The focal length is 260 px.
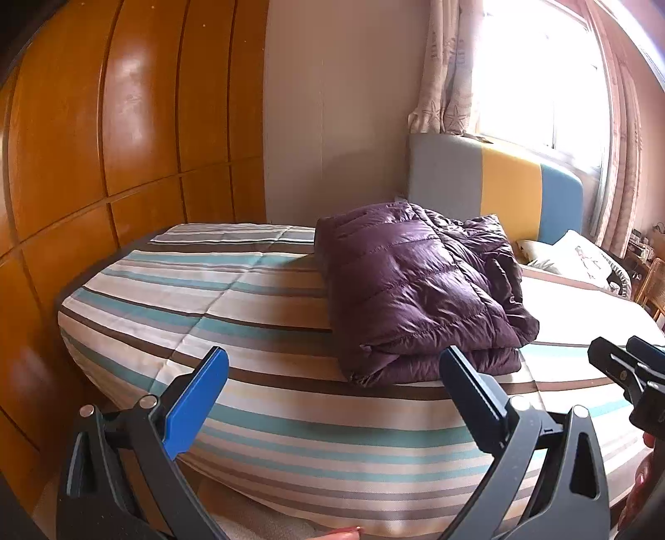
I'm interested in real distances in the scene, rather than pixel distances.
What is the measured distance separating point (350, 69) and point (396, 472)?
1647mm

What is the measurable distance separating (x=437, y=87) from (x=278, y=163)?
3.485 feet

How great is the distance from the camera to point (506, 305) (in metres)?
0.264

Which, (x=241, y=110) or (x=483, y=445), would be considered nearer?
(x=483, y=445)

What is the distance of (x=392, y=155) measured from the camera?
1.315 m

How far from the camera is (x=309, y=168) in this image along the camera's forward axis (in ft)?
4.846

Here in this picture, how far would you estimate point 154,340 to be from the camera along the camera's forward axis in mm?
289

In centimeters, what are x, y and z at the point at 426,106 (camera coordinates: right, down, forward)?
(48.2, -85.0, 103.3)

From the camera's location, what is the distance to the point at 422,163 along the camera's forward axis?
1.058 meters

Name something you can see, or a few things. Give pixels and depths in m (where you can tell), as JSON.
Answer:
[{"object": "striped bed", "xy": [233, 308], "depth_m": 0.367}, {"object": "wooden wardrobe", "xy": [104, 137]}]

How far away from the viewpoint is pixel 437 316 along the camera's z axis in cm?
24.2

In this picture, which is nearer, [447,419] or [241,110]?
[447,419]

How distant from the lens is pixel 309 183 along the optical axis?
152.0cm

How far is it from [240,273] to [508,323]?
44.3 cm

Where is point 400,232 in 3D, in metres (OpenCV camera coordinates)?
(0.092, -0.056, 0.334)

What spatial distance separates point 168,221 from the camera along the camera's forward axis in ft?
2.831

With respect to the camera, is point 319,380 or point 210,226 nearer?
point 319,380

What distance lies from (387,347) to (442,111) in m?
1.323
